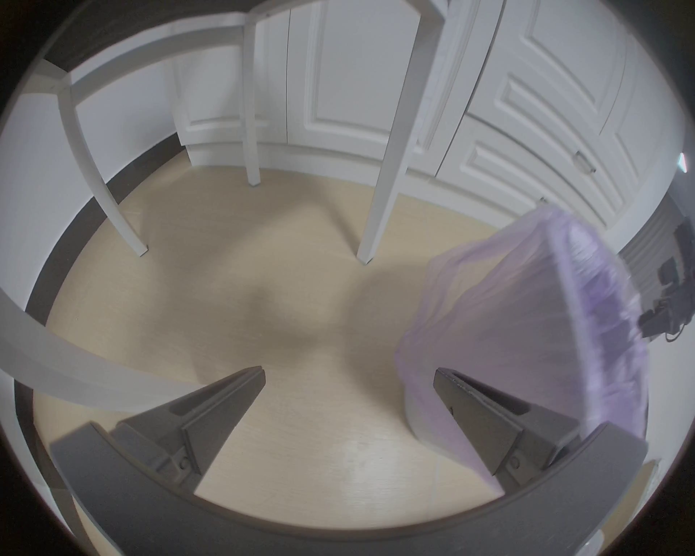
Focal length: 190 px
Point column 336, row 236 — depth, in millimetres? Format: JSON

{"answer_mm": 375}

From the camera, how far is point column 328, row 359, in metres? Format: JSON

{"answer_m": 0.248}

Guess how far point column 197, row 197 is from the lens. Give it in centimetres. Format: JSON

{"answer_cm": 39.6}

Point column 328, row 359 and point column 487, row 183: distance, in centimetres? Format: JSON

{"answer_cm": 58.0}

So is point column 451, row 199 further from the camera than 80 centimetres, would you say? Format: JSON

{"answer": false}

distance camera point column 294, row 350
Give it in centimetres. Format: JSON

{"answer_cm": 24.7}

